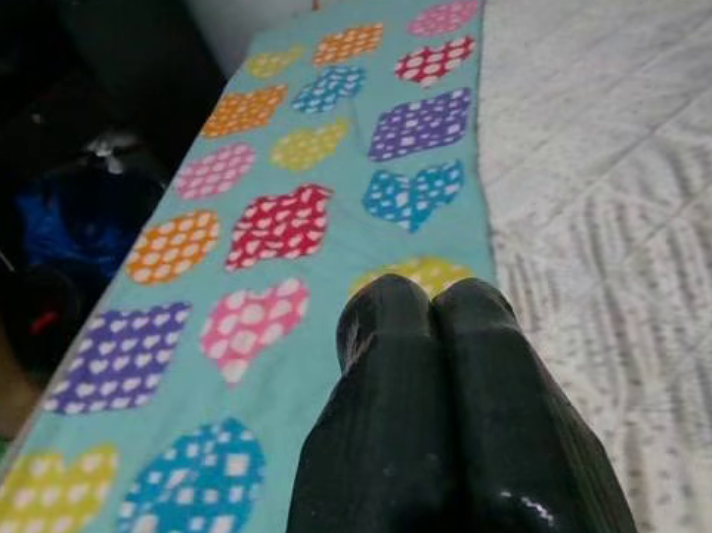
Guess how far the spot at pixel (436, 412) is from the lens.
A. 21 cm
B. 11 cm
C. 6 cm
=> C.
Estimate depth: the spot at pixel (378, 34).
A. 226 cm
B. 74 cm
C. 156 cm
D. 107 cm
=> D.
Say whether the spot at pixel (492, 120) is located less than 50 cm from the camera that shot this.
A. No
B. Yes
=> A.
